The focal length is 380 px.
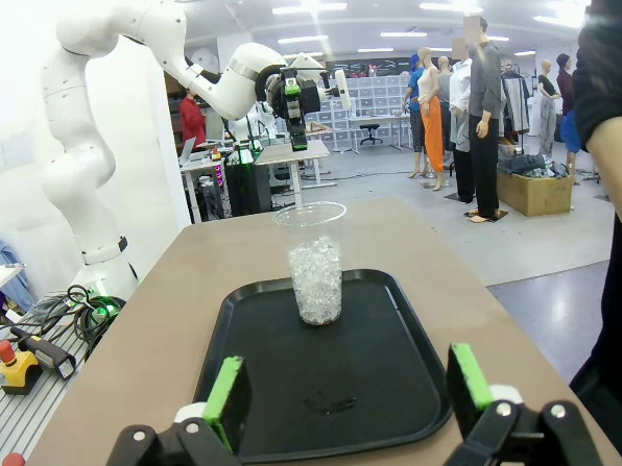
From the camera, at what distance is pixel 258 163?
2994mm

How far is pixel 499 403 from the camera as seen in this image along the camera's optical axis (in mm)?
89

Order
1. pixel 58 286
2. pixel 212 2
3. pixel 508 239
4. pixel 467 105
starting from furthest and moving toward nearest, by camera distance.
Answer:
pixel 212 2 → pixel 467 105 → pixel 508 239 → pixel 58 286

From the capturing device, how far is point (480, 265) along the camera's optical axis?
2428 millimetres

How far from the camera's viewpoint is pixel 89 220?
2.441 feet

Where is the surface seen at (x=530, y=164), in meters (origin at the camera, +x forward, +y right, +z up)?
(3.253, 2.140, 0.681)

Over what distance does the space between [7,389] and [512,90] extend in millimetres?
4826

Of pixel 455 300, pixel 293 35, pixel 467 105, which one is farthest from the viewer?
pixel 293 35

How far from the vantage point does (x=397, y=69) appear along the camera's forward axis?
5551mm

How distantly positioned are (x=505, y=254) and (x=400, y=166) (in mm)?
3089

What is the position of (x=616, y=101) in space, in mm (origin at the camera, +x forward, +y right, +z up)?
(277, 306, 134)

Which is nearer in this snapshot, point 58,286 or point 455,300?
point 455,300

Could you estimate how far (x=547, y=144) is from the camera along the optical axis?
4710mm

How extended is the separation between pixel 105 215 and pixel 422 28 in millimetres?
5975

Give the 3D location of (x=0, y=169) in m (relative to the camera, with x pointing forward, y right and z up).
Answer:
(1.731, -1.876, 0.396)

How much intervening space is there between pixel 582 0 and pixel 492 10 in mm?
1464

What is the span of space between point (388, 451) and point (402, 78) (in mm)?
6112

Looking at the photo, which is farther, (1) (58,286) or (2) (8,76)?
(1) (58,286)

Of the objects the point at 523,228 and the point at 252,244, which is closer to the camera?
the point at 252,244

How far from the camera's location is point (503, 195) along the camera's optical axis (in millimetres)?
3550

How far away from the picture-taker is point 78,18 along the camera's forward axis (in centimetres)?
58.2

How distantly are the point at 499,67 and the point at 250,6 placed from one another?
3.358 meters

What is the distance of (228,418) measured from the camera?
0.109 meters
